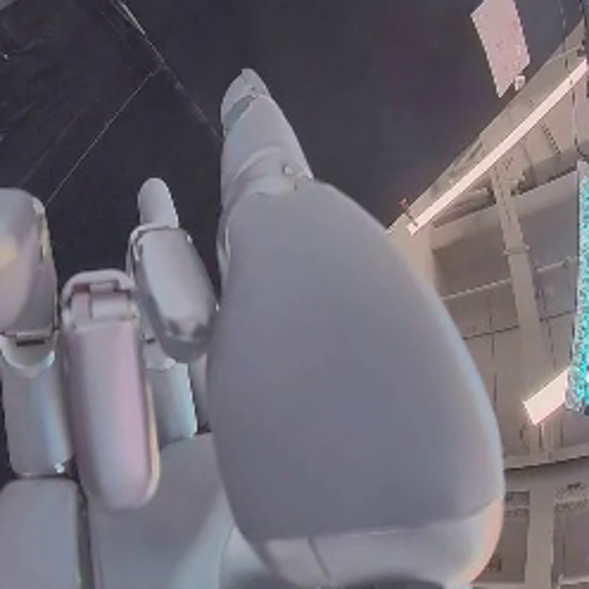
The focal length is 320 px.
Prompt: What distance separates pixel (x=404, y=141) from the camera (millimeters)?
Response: 1123 millimeters

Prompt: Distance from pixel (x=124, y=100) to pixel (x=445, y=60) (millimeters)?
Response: 1084 millimeters

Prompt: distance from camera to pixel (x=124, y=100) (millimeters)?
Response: 719 millimeters

